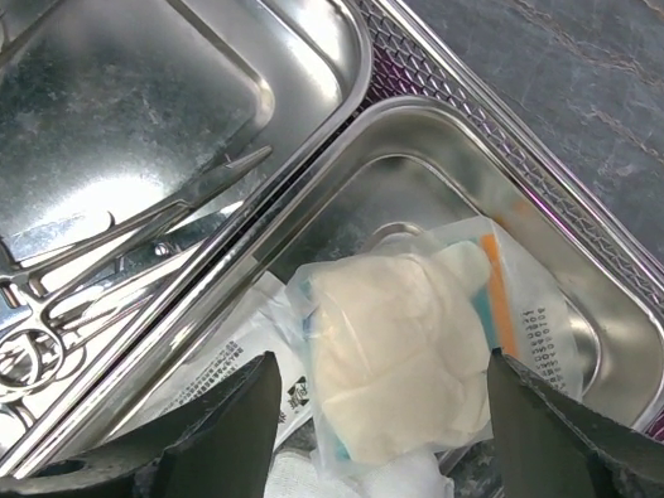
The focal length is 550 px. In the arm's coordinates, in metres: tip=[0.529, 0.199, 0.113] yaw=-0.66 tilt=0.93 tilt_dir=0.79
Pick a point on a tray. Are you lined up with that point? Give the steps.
Tray: pixel (140, 87)
Going straight down, the gripper lands at: (358, 353)
Gap right in the picture ≈ -0.089 m
Gap up in the picture ≈ 0.111 m
Picture right, in the arm's axes = (cos(yaw), sin(yaw)) = (cos(-0.66), sin(-0.66)) = (0.790, -0.613)
Picture up, in the arm's axes = (-sin(yaw), cos(yaw)) = (0.613, 0.790)
Move = gap right · picture right + gap up · picture up = -0.089 · (0.790, -0.613) + 0.111 · (0.613, 0.790) = (-0.002, 0.142) m
Target = tip + move = (0.529, 0.199) + (-0.002, 0.142) = (0.527, 0.341) m
Length of the move = √((-0.002)² + 0.142²) = 0.142 m
Lined up (within 0.02 m)? 0.142 ≥ 0.02, so no
